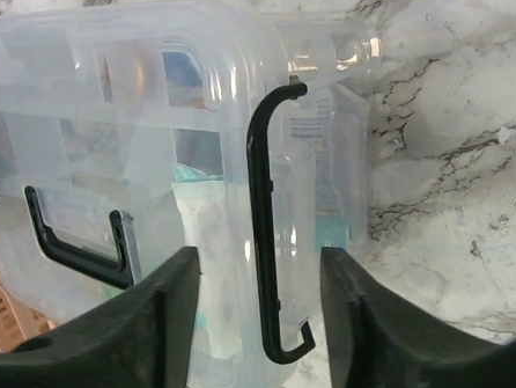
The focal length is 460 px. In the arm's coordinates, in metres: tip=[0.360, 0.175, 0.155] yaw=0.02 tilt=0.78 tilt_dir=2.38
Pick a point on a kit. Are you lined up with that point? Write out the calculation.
Kit: pixel (82, 93)
Where the gripper would land, going straight down: (277, 243)
Gap right in the image ≈ -0.092 m
Gap up in the image ≈ 0.045 m
Image right, in the arm's axes = (cos(yaw), sin(yaw)) = (cos(0.02), sin(0.02)) = (1.000, 0.020)
Image up, in the arm's axes = (-sin(yaw), cos(yaw)) = (-0.020, 1.000)
Move = gap right × image right + gap up × image up = -0.092 × (1.000, 0.020) + 0.045 × (-0.020, 1.000) = (-0.093, 0.043) m
Goal = tip + move = (0.360, 0.175) + (-0.093, 0.043) = (0.267, 0.218) m
Distance to move = √((-0.093)² + 0.043²) = 0.102 m
Lined up (within 0.02 m)? 0.102 ≥ 0.02, so no
